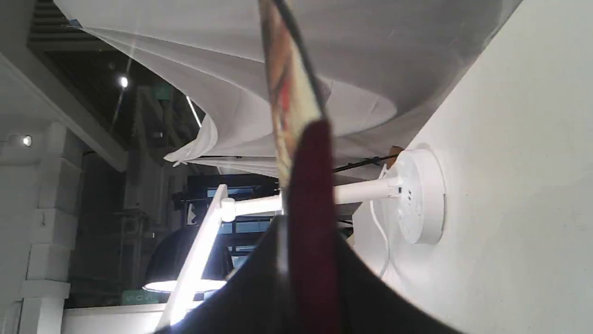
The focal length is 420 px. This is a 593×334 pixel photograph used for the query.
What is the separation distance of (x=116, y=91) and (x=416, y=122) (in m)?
3.993

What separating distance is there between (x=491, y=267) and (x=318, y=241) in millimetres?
447

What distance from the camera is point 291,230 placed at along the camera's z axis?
0.100 meters

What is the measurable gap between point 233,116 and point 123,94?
348.9 cm

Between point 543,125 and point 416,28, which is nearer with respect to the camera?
point 543,125

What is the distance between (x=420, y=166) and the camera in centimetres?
61.3

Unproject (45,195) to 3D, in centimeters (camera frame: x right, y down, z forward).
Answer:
(-238.3, 49.2, 394.9)

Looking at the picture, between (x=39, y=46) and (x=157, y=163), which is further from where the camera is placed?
(x=157, y=163)

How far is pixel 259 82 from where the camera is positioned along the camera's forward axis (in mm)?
1994

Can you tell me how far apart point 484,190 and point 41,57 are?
4.078 meters

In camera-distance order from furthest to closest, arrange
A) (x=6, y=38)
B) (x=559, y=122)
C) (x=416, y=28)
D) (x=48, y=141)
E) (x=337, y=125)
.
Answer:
(x=48, y=141) → (x=6, y=38) → (x=337, y=125) → (x=416, y=28) → (x=559, y=122)

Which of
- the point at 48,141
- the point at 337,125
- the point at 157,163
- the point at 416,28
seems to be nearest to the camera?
the point at 416,28

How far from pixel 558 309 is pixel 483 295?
0.453ft

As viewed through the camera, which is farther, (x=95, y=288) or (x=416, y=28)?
(x=95, y=288)

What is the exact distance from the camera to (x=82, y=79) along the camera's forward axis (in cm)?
435.2

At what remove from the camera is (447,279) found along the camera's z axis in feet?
1.955

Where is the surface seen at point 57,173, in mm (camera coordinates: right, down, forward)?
(-2323, 290, 4042)

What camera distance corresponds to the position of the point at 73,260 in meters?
4.315

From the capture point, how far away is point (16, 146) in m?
4.072

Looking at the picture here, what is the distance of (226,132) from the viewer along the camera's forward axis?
247.0 centimetres

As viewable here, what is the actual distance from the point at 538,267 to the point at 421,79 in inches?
68.74

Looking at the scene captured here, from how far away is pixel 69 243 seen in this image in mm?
4145

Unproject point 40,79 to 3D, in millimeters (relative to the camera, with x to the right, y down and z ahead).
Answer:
(-2236, -551, 3633)
